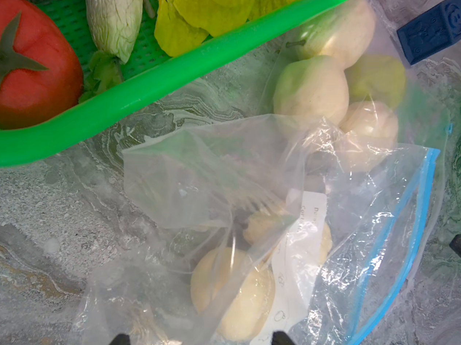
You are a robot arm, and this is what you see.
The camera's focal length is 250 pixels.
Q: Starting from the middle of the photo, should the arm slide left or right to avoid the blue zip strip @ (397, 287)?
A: Left.
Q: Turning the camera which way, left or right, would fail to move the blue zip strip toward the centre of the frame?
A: Left.
